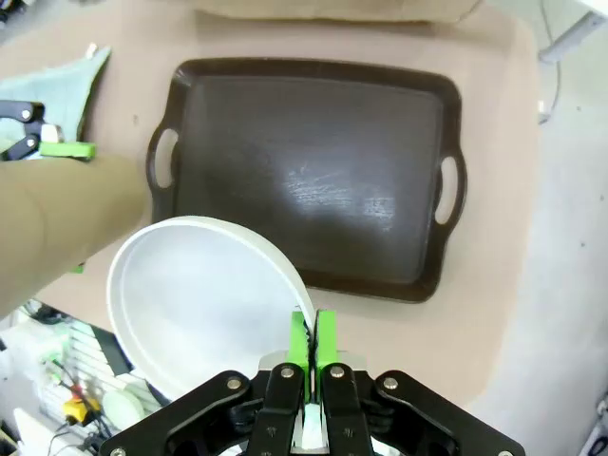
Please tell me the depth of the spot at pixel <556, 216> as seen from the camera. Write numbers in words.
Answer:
One thousand one hundred ninety-nine millimetres
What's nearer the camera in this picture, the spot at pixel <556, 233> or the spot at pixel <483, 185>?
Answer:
The spot at pixel <483, 185>
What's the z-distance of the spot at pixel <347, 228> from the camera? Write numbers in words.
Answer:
Four hundred thirty-four millimetres
